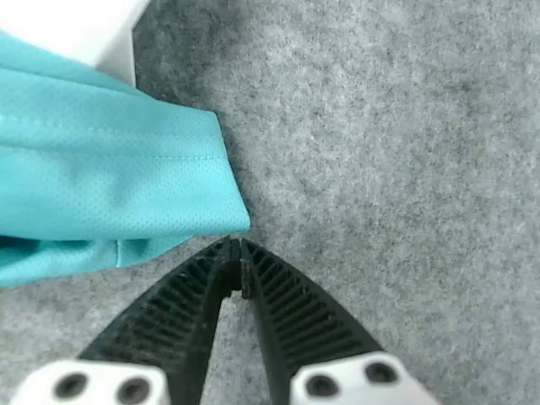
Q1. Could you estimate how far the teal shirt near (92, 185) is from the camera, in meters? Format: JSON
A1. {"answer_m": 0.098}

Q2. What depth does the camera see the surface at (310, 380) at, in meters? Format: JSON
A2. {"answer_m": 0.073}

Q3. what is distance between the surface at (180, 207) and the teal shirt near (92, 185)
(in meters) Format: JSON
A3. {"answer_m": 0.025}

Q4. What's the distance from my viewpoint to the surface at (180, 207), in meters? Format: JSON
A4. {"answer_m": 0.113}

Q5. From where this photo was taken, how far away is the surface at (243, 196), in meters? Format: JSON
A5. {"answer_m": 0.139}

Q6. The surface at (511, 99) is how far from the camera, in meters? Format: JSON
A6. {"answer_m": 0.151}

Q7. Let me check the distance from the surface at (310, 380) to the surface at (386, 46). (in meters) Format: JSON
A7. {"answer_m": 0.124}

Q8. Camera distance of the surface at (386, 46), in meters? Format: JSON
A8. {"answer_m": 0.146}

